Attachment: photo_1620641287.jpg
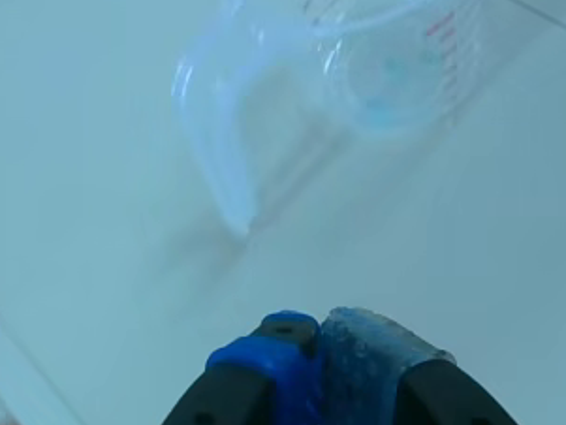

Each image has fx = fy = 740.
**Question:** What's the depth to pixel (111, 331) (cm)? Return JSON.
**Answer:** {"answer_cm": 30.5}

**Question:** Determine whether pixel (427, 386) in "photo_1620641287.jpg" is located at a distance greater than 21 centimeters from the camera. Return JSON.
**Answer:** {"answer": false}

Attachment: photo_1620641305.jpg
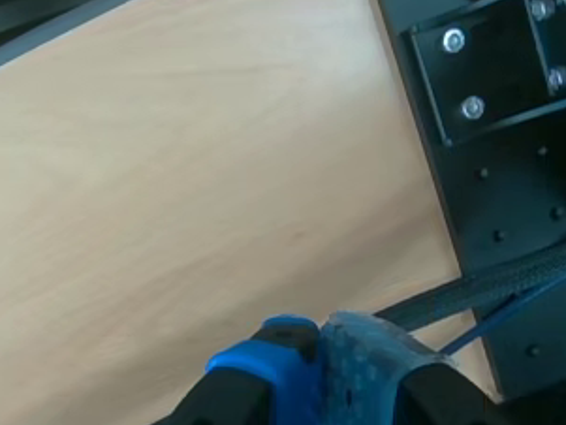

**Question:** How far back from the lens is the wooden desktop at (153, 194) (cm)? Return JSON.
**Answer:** {"answer_cm": 33.5}

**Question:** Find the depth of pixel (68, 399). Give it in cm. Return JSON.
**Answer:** {"answer_cm": 33.1}

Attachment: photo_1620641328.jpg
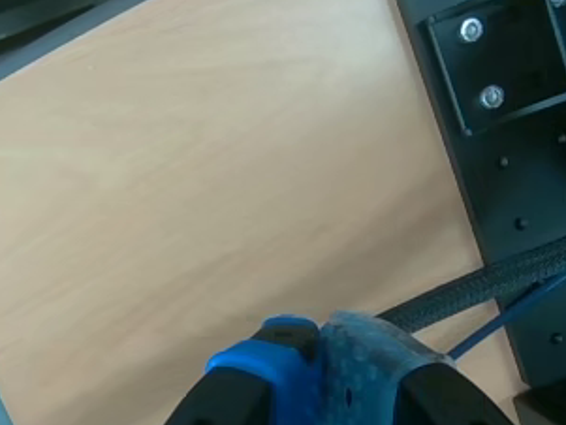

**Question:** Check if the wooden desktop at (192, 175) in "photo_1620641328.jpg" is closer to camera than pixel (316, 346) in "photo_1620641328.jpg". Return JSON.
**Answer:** {"answer": false}

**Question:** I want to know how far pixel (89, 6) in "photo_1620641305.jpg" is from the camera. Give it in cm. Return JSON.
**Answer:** {"answer_cm": 33.0}

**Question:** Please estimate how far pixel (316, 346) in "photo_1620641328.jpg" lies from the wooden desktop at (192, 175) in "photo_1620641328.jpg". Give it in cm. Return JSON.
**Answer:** {"answer_cm": 22.4}

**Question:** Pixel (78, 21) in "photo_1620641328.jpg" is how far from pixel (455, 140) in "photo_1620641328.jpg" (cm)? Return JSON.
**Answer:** {"answer_cm": 17.6}

